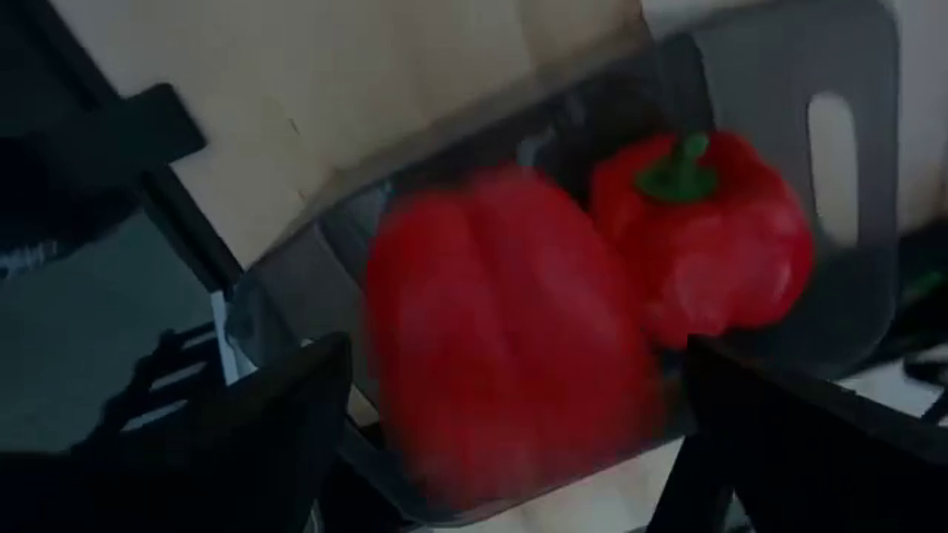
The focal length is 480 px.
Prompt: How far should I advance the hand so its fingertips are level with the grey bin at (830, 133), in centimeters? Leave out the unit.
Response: 12.7

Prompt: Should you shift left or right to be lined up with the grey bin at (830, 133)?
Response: right

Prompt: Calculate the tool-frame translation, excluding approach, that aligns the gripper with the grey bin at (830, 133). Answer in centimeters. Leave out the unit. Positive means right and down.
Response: (14.9, -3.8)

